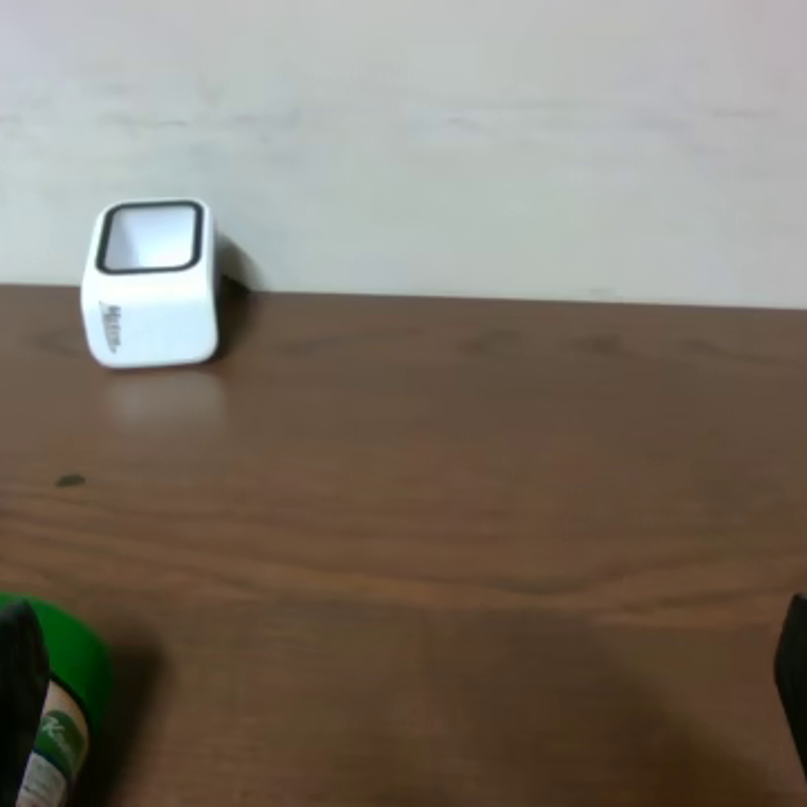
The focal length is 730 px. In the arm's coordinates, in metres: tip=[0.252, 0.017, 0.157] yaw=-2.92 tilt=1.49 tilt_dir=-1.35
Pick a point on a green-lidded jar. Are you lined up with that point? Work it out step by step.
Green-lidded jar: at (81, 673)
Spot straight below the gripper: below the picture
Error right in the picture: about -0.113 m
Error up in the picture: about 0.101 m
Picture right, in the arm's axes = (cos(yaw), sin(yaw)) = (cos(-2.92), sin(-2.92)) = (-0.976, -0.220)
Picture up, in the arm's axes = (-sin(yaw), cos(yaw)) = (0.220, -0.976)
Move = error right * picture right + error up * picture up = -0.113 * (-0.976, -0.220) + 0.101 * (0.220, -0.976) = (0.133, -0.074) m
New position = tip + move = (0.252, 0.017) + (0.133, -0.074) = (0.385, -0.057) m
Distance to move = sqrt(0.133^2 + (-0.074)^2) = 0.152 m
Lined up (within 0.02 m)? 0.152 >= 0.02, so no
